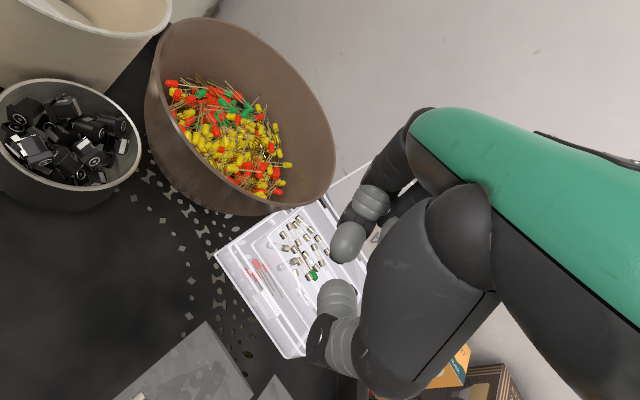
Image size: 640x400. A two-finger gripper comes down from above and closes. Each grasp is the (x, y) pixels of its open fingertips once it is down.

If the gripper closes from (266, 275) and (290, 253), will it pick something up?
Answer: No

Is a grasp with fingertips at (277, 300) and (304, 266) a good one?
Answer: Yes

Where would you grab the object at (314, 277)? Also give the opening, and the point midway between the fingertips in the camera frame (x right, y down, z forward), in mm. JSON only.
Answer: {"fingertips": [[280, 268], [302, 297]], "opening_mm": 31, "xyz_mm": [-24, 70, 295]}

